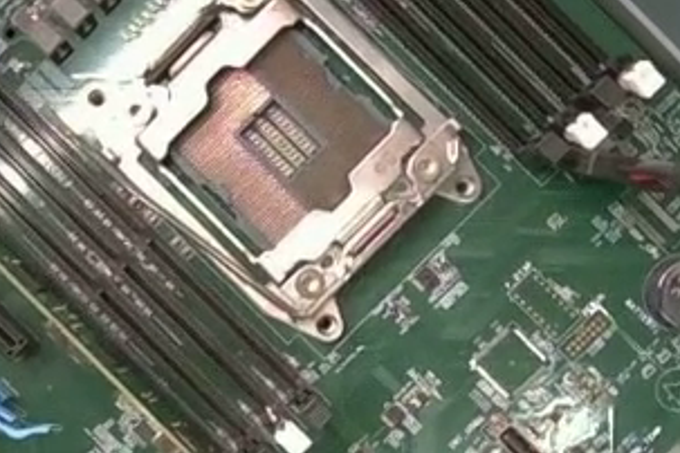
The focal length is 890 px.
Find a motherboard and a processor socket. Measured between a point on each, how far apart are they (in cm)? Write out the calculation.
Motherboard: pixel (115, 229), depth ≈ 26.1 cm
Processor socket: pixel (274, 133), depth ≈ 25.6 cm
Offset across the image ≈ 5.4 cm
Depth offset = 26.1 - 25.6 = 0.5 cm
Total distance = √(offset across the image² + depth offset²) = √(5.4² + 0.5²) = 5.4 cm
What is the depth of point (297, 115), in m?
0.255
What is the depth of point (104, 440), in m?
0.266
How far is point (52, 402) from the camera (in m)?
0.266
